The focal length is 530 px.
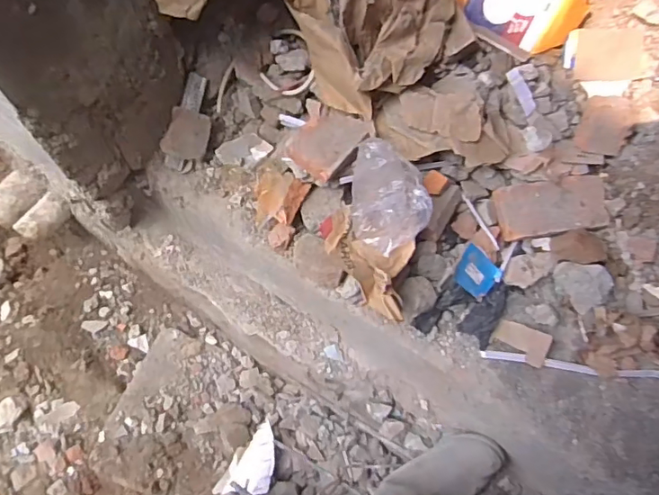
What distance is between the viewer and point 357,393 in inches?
47.83

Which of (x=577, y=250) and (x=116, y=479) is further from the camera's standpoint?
(x=116, y=479)

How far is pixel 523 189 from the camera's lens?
967mm

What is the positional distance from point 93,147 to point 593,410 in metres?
0.985

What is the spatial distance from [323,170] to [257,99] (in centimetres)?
24.2

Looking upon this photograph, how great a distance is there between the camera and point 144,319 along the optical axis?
1726 millimetres

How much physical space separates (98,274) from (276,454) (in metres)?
0.852

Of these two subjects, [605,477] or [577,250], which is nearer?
[605,477]

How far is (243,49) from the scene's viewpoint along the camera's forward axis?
1.082 m

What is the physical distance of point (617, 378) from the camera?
2.840ft

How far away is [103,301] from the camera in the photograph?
1761 millimetres

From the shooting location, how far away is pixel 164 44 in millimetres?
1012

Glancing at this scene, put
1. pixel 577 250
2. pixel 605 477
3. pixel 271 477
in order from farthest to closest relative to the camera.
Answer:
pixel 271 477 → pixel 577 250 → pixel 605 477

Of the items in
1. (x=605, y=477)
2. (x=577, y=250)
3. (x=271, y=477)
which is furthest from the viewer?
(x=271, y=477)

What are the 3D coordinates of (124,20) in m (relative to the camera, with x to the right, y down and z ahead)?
(-0.322, -0.358, 0.901)

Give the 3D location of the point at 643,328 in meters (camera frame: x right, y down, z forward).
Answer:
(0.551, 0.143, 0.887)

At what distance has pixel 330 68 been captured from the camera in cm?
96.9

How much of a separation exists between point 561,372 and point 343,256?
426 millimetres

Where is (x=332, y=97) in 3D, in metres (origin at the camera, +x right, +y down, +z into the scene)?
(0.008, -0.277, 1.016)

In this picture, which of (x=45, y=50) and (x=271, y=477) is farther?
(x=271, y=477)

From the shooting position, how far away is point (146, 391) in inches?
61.97

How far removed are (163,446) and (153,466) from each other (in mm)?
57

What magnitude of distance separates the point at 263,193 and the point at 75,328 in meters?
1.006
